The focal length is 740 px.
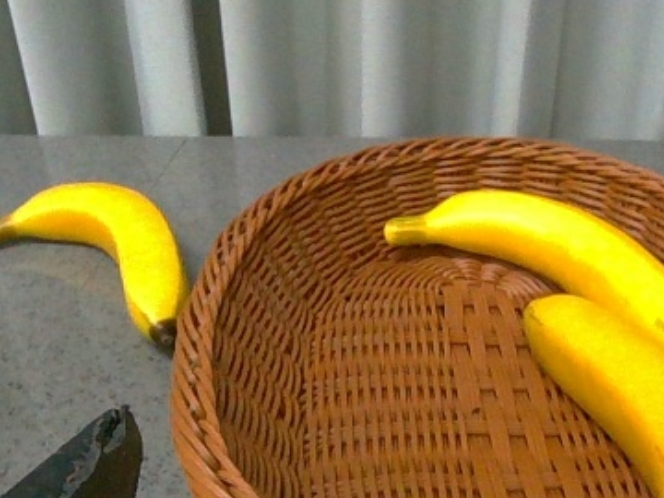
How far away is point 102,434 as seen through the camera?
0.304ft

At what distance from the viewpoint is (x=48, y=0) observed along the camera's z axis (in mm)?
612

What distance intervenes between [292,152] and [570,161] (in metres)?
0.262

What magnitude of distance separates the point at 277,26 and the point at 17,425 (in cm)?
40.9

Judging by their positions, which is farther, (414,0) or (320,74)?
(320,74)

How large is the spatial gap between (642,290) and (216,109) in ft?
1.408

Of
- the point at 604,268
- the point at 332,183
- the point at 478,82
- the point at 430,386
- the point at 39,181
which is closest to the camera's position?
the point at 430,386

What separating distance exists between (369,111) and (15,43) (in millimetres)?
319

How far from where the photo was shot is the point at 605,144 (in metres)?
0.633

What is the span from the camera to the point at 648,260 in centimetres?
34.8

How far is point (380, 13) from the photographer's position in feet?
1.967

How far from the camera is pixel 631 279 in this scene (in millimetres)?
340

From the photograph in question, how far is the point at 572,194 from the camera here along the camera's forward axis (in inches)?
16.29

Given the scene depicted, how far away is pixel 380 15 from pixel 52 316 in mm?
356

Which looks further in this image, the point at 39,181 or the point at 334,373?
the point at 39,181

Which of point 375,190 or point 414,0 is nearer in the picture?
point 375,190

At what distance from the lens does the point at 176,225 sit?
499 millimetres

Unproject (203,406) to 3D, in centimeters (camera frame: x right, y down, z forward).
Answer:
(-4.2, 5.1, 24.0)

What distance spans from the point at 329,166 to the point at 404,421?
6.18 inches

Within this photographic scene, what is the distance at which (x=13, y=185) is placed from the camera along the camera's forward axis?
1.843 ft

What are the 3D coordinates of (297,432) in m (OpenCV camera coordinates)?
(-0.014, 0.076, 0.303)

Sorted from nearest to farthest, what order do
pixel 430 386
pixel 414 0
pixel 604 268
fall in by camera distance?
pixel 430 386, pixel 604 268, pixel 414 0

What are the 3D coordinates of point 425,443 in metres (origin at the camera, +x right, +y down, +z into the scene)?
(0.038, 0.080, 0.300)
